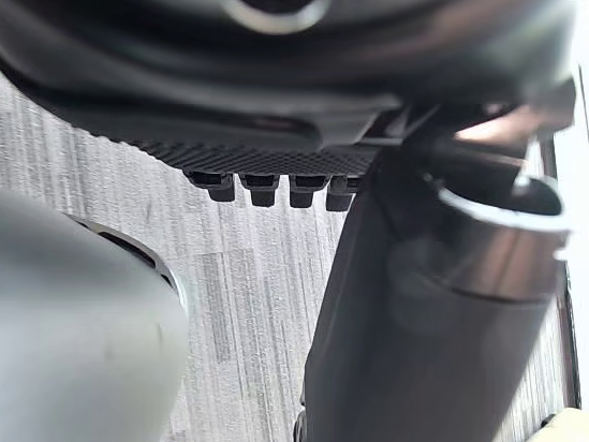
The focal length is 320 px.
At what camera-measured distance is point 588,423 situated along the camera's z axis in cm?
104.6

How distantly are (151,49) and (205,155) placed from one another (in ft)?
0.133

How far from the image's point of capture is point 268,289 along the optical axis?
698mm

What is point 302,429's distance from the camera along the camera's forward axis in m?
0.078

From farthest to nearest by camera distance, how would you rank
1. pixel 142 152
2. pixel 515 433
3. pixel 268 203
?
pixel 515 433
pixel 142 152
pixel 268 203

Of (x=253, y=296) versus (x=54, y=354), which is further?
(x=253, y=296)

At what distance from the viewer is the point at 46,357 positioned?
0.339 ft

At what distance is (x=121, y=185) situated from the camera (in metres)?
0.557

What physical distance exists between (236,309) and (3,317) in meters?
0.584

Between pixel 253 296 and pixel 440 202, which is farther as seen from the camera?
pixel 253 296

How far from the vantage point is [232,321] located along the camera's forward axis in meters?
0.653

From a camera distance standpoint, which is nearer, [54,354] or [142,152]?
[54,354]

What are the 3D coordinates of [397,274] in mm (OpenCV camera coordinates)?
(17, 9, 52)

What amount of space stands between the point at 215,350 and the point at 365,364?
2.123 feet

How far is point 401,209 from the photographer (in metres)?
0.052

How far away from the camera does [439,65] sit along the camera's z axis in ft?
0.142

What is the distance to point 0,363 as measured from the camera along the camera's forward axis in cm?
8.9

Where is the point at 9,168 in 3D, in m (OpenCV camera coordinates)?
(-0.430, -0.078, 0.481)

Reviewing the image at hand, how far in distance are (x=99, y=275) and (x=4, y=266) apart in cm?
4.1

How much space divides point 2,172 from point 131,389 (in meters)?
0.516

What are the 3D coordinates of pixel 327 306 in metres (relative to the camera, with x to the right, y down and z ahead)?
(0.007, 0.018, 0.067)

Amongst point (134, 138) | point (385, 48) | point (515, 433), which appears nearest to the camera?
point (385, 48)

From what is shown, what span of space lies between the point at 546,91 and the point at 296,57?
1.38 inches
